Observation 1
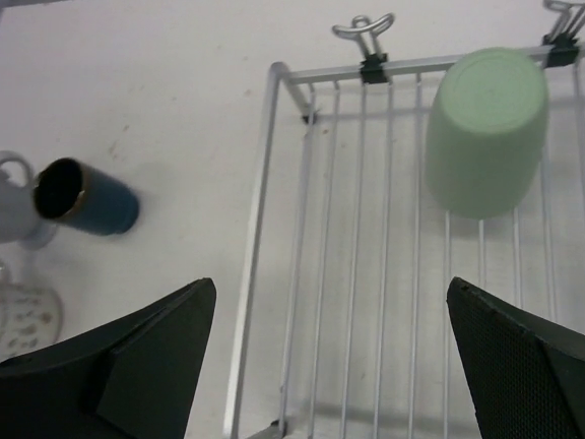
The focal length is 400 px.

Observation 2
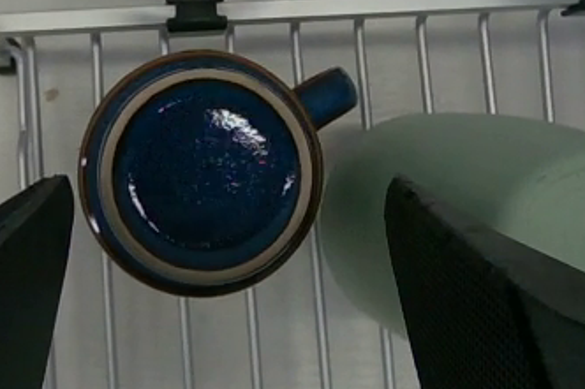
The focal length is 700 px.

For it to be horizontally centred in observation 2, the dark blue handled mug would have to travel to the right.
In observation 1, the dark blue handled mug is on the left.
